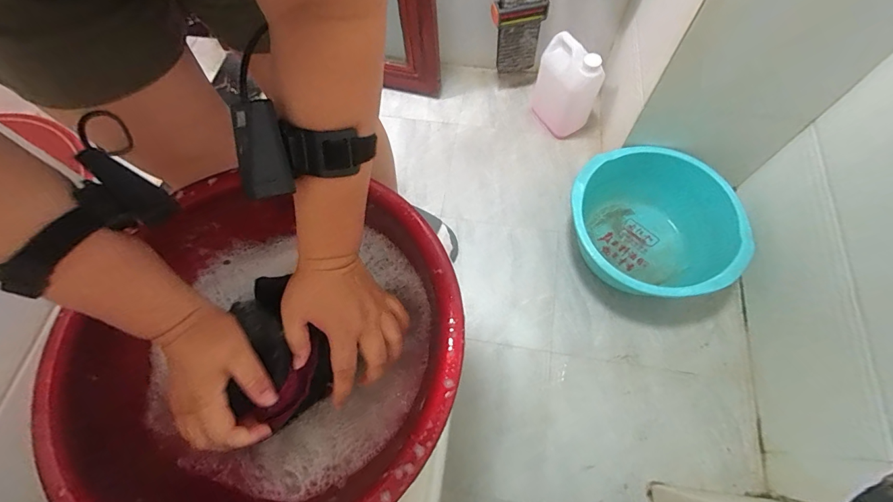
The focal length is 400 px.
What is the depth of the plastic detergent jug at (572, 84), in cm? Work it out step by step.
Endpoints: (582, 45), (548, 130)
Real span: about 23.6 cm
Span in pixels = sqrt((582 - 548)^2 + (130 - 45)^2) = 92 px
Depth = focal length * real span / span in pixels = 400 * 23.6 / 92 = 102.6 cm
